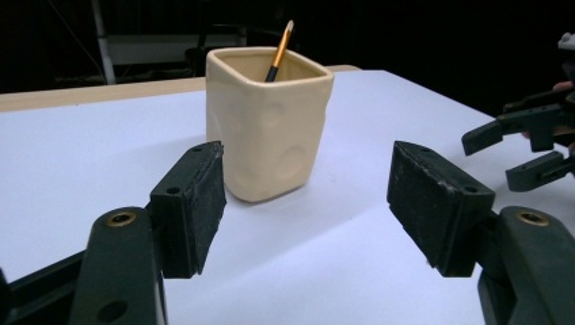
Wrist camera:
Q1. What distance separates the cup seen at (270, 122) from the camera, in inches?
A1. Estimated at 8.1 inches.

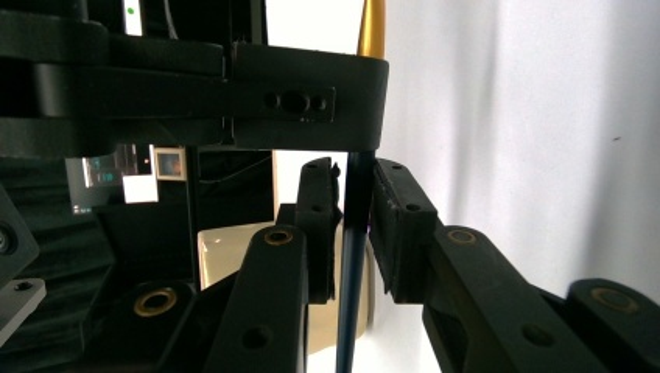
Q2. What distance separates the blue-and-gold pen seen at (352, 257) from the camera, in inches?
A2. Estimated at 3.9 inches.

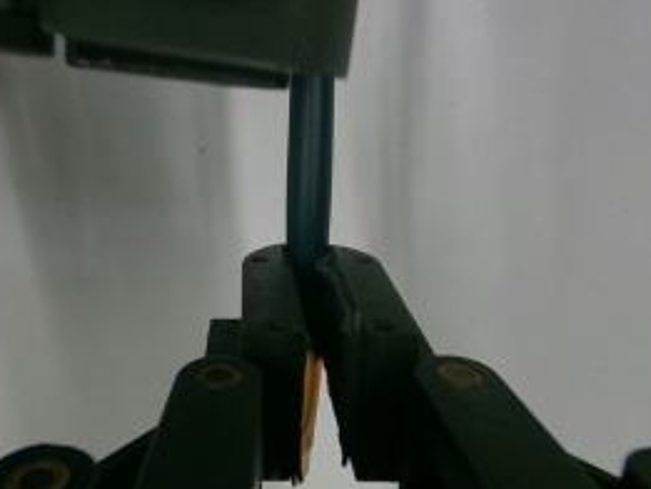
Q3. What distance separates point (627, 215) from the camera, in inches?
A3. Estimated at 6.5 inches.

